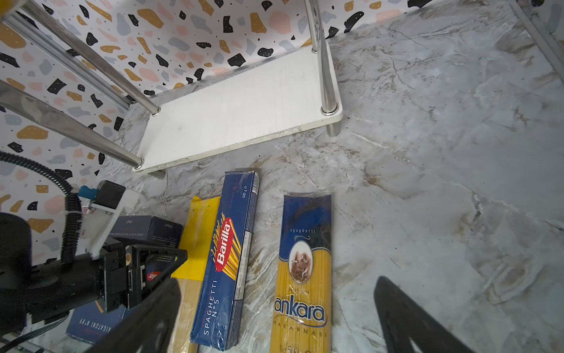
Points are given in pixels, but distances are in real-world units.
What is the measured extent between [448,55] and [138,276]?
0.609m

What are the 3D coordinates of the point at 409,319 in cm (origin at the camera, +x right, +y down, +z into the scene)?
(4.8, 4.9, 7.2)

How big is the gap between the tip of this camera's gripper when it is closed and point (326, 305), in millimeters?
217

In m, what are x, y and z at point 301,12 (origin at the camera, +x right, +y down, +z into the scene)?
(0.062, -0.388, 0.505)

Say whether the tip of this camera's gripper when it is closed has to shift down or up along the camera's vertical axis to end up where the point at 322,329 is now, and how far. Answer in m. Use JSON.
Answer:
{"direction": "down", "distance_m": 0.135}

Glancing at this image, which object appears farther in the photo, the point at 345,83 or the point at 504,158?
the point at 345,83

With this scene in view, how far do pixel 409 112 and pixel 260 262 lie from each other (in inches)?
14.32

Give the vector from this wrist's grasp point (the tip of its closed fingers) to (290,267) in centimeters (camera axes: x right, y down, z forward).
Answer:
(1.9, 7.8, 20.1)

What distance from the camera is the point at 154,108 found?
0.538 metres

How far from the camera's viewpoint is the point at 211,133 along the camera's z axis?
1.409ft

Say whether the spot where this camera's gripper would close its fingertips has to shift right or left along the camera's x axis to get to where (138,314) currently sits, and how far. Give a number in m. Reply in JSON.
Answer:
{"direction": "left", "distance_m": 0.050}

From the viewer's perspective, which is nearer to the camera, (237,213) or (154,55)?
(237,213)

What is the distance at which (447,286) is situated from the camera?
0.811ft

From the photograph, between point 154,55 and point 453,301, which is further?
point 154,55

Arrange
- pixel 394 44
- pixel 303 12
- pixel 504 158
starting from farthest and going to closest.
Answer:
1. pixel 303 12
2. pixel 394 44
3. pixel 504 158

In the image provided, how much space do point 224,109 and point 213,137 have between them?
68mm

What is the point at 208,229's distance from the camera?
0.377m

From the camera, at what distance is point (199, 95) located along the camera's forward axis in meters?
0.508

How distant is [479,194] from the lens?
273mm

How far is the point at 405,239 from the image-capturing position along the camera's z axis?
28.2 cm

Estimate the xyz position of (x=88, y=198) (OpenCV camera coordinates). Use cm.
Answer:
(-24.6, 2.8, 25.7)

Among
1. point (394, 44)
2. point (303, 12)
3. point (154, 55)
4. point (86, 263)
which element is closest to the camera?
point (86, 263)

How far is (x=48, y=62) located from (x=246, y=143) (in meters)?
0.748

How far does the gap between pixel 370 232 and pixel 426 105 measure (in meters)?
0.238

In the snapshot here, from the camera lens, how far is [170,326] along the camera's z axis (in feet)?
0.284

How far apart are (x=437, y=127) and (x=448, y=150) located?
0.139 feet

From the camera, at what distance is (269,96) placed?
1.348 feet
